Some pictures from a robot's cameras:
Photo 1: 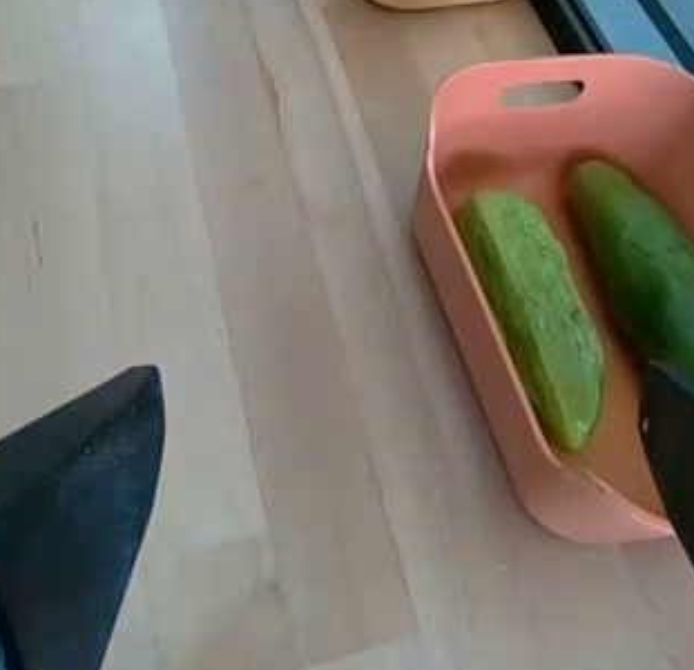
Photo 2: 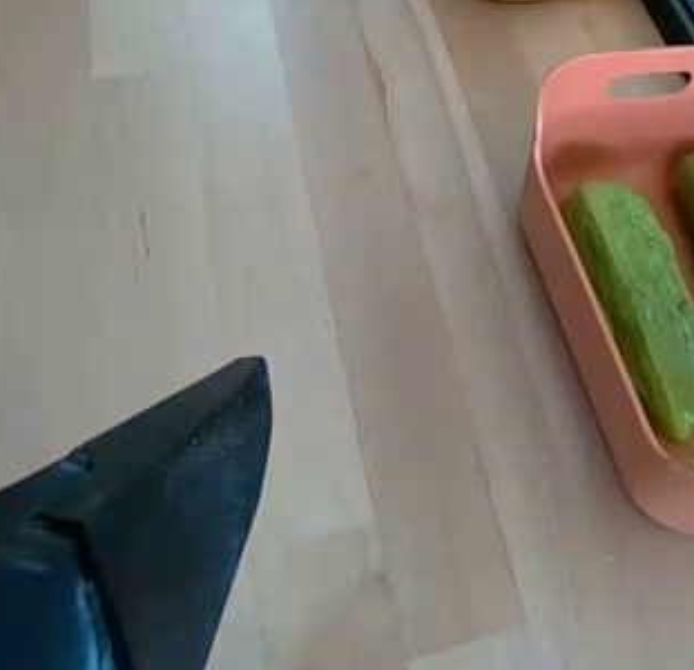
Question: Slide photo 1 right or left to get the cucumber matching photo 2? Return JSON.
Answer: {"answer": "right"}

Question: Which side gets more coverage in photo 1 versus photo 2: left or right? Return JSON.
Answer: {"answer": "right"}

